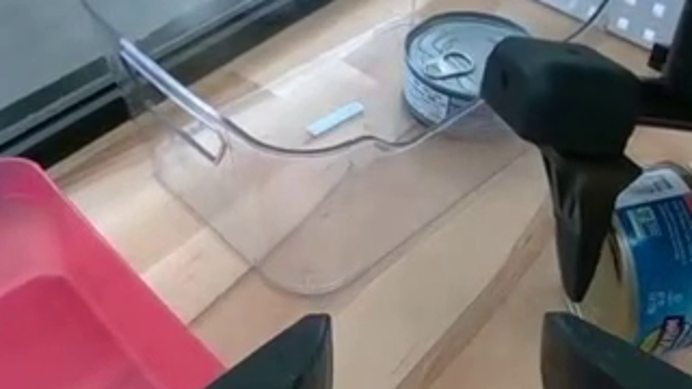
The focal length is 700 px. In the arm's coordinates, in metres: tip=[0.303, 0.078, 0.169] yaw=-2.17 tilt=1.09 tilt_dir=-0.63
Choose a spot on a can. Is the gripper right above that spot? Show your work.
Can: at (673, 260)
Where the gripper would land: below the picture
Gap right in the picture ≈ 0.108 m
Gap up in the picture ≈ 0.109 m
Picture right, in the arm's axes = (cos(yaw), sin(yaw)) = (cos(-2.17), sin(-2.17)) = (-0.564, -0.826)
Picture up, in the arm's axes = (-sin(yaw), cos(yaw)) = (0.826, -0.564)
Move = gap right · picture right + gap up · picture up = 0.108 · (-0.564, -0.826) + 0.109 · (0.826, -0.564) = (0.029, -0.151) m
Target = tip + move = (0.303, 0.078) + (0.029, -0.151) = (0.332, -0.073) m
Distance to move = √(0.029² + (-0.151)²) = 0.154 m
Lined up (within 0.02 m)? 0.154 ≥ 0.02, so no
